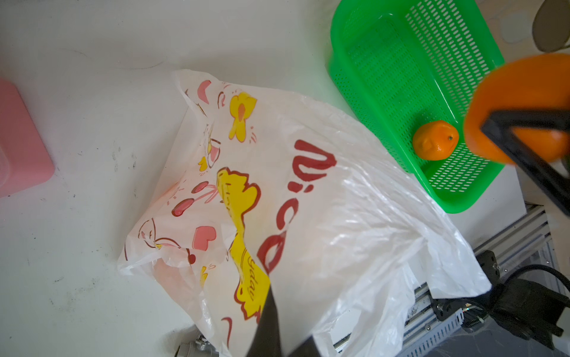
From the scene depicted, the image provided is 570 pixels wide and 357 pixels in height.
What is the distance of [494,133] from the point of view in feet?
0.528

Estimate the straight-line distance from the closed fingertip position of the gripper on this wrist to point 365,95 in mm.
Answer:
287

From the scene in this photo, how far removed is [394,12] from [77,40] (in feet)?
1.797

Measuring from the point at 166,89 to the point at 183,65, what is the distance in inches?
1.81

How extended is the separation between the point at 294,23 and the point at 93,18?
31.5 cm

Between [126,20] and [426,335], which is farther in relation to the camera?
[426,335]

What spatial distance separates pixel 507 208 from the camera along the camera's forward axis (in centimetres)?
49.4

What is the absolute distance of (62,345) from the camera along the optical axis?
0.949 ft

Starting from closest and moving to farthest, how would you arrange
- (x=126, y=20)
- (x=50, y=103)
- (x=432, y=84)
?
(x=50, y=103), (x=126, y=20), (x=432, y=84)

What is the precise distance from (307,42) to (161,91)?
0.269 metres

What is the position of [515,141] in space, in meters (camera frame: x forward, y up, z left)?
(0.154, 0.027, -0.180)

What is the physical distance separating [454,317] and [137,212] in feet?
2.229

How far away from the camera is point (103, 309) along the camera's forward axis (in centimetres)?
30.1

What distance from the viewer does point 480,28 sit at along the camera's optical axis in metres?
0.341

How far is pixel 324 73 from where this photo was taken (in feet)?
1.248

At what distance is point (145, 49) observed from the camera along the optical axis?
311mm

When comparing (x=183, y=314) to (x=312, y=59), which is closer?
(x=183, y=314)

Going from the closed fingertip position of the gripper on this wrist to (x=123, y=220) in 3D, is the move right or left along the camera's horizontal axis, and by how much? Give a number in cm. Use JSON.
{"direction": "left", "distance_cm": 24.7}

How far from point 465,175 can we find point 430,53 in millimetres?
239

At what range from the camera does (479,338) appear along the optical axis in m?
0.468

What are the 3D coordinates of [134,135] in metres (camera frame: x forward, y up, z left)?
(0.308, 0.062, 0.233)

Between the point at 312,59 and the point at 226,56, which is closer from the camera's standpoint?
the point at 226,56

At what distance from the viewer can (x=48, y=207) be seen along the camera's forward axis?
284 millimetres

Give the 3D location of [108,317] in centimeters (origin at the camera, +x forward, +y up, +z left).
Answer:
(30.2, -19.9, 26.8)

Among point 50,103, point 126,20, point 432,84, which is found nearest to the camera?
point 50,103

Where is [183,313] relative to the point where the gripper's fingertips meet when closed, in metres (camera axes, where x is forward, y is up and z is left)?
(0.229, -0.157, 0.165)

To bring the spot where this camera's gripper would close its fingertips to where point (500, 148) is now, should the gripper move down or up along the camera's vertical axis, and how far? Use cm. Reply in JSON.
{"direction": "up", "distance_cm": 7.4}
